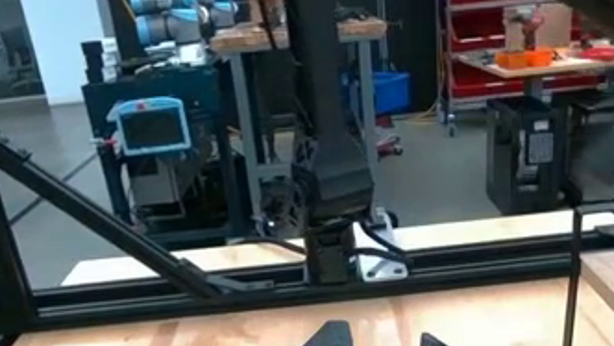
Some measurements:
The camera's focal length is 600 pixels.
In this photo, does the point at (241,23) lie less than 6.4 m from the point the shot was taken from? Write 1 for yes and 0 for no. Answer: 1
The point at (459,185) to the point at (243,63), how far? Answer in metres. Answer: roughly 1.37 m
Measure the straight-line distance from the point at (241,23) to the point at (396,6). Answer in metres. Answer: roughly 1.56 m
